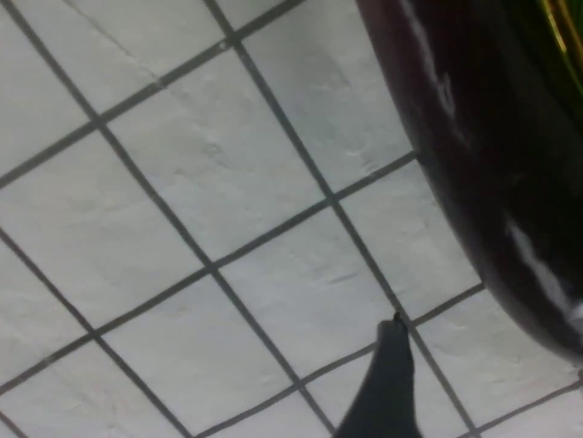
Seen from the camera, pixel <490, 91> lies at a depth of 10.6 cm.
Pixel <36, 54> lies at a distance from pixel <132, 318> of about 7.3 cm.
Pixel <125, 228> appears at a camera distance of 15.2 cm.
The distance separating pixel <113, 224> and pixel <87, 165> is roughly 1.7 cm.
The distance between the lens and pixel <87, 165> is 14.6 cm.
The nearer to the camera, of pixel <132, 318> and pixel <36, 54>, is pixel <36, 54>.
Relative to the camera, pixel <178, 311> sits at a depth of 16.1 cm.
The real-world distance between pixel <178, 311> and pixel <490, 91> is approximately 10.4 cm.
